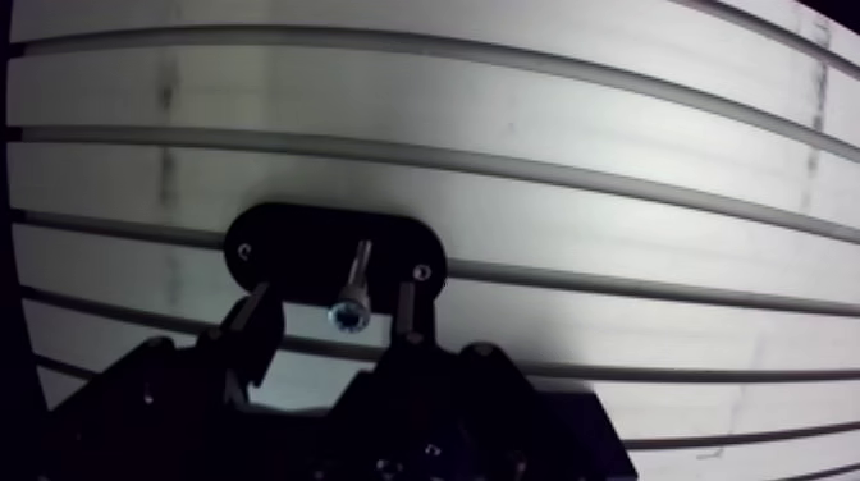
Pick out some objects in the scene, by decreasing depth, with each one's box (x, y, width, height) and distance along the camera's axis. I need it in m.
silver metal bolt: [412, 264, 21, 17]; 0.220 m
black oval plate: [224, 203, 223, 112]; 0.216 m
silver metal bolt: [328, 240, 44, 93]; 0.178 m

